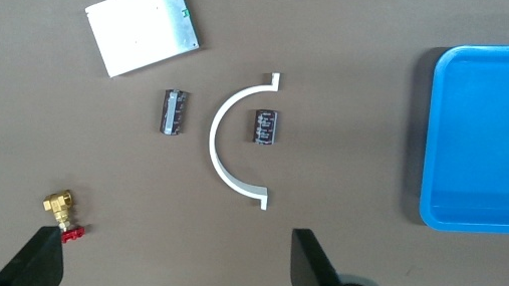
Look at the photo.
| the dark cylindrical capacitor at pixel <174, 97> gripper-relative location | 3 cm left, 4 cm up and 38 cm forward. |
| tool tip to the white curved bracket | 42 cm. |
